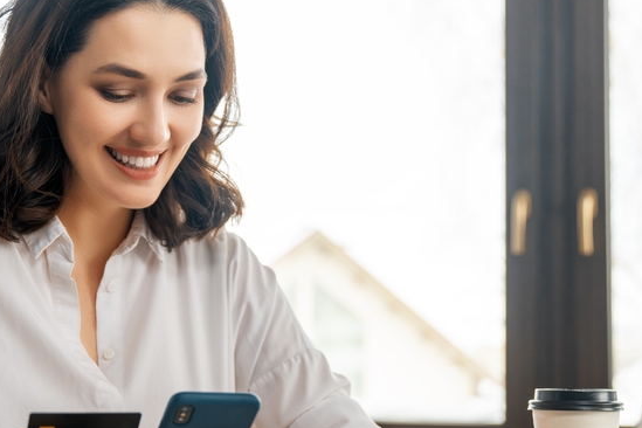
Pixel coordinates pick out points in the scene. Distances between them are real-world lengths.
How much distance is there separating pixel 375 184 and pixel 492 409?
63cm

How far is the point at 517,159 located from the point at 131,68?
1.36 m

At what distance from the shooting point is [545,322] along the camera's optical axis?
245cm

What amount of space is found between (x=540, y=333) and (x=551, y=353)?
0.17 feet

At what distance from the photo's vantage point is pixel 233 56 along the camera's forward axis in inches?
63.7

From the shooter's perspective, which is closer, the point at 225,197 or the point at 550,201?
the point at 225,197

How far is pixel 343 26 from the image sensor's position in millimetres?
2710

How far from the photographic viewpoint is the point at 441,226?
2.58 m

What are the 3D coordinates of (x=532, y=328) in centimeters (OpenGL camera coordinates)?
(50, -27, -244)

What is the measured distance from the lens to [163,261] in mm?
1477

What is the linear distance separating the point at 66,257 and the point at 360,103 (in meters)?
1.41

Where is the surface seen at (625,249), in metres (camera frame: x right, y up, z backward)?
(0.72, -0.08, -2.45)

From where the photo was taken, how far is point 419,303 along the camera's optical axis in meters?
2.58

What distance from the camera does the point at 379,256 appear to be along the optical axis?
262 cm

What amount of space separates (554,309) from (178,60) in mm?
1362

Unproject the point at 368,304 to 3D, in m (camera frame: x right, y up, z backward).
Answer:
(0.12, -0.23, -2.62)

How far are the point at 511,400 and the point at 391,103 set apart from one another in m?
0.80

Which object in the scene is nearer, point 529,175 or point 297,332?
point 297,332

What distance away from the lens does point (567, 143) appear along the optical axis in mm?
2495

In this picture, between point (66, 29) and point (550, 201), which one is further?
point (550, 201)

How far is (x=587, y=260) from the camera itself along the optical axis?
2.43 m
